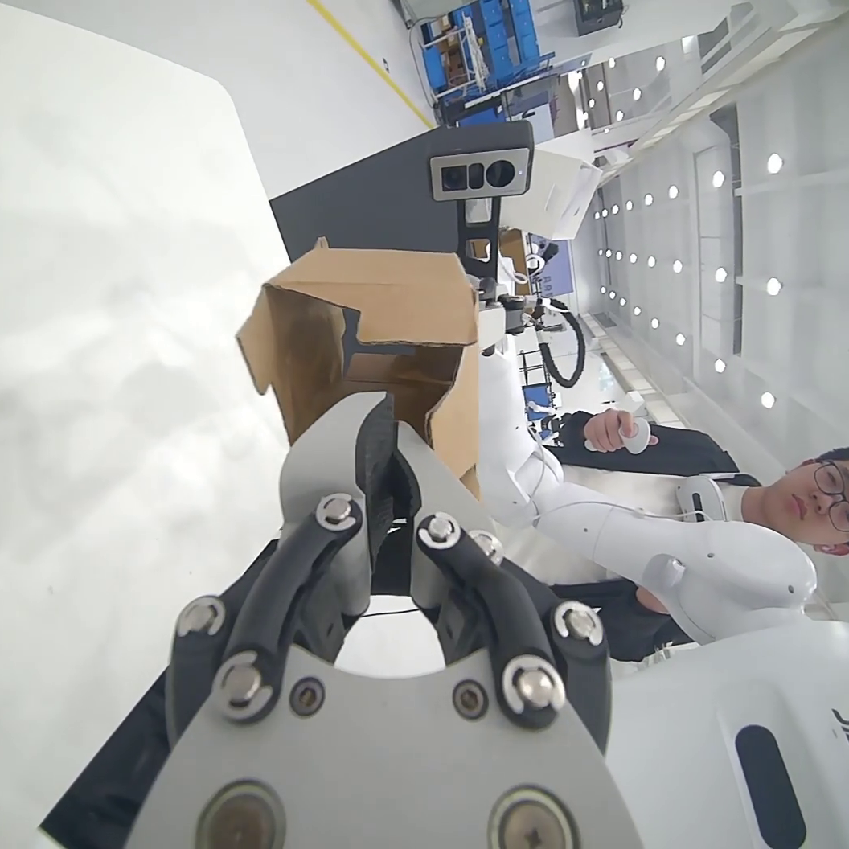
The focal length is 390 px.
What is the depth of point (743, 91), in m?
4.02
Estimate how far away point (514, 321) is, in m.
0.24
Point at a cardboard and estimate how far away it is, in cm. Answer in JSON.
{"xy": [300, 349], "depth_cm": 15.8}
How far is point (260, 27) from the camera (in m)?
1.75
